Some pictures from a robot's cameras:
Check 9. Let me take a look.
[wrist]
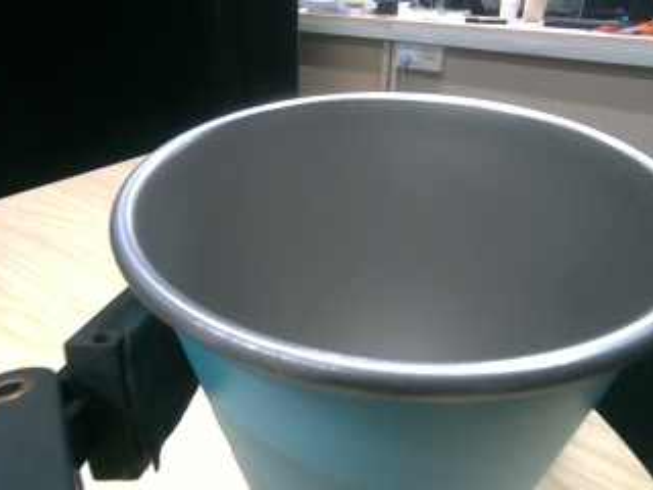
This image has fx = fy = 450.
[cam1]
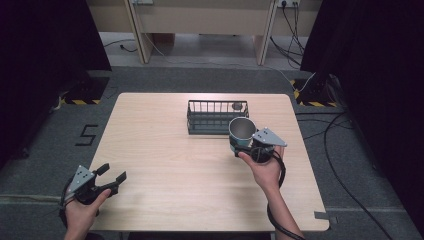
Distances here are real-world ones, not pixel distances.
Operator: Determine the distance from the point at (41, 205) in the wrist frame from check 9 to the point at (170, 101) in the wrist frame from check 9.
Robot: Approximately 92.7 cm.
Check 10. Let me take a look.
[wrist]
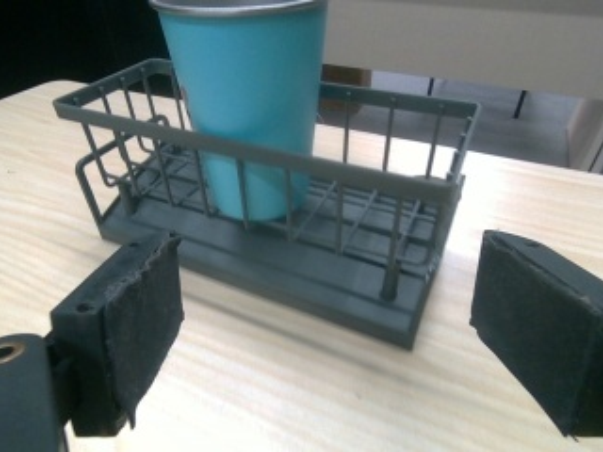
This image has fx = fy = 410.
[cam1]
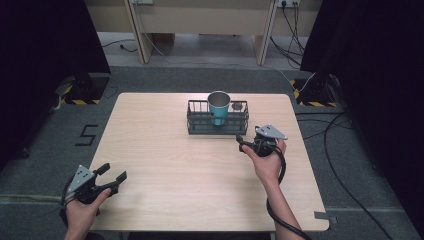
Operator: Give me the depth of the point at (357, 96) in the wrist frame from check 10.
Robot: Approximately 24.9 cm.
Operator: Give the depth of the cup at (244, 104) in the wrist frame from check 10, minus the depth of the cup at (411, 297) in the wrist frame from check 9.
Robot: 3.5 cm.
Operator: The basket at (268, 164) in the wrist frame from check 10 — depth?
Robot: Approximately 19.3 cm.
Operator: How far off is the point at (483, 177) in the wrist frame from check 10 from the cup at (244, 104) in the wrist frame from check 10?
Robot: Approximately 25.3 cm.
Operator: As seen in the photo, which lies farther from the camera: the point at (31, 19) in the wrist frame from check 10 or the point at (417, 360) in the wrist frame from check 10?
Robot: The point at (31, 19) in the wrist frame from check 10.
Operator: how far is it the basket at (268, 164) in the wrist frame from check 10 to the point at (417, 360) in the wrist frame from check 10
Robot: Approximately 13.1 cm.
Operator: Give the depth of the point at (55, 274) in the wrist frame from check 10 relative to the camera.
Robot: Approximately 27.5 cm.
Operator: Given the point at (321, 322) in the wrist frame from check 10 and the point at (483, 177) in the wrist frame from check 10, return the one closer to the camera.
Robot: The point at (321, 322) in the wrist frame from check 10.
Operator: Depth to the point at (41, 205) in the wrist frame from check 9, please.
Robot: Approximately 49.1 cm.
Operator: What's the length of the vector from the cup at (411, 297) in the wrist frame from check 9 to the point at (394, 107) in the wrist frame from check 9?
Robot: Approximately 6.3 cm.
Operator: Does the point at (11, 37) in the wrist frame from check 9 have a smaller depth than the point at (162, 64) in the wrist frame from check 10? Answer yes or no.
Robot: No.
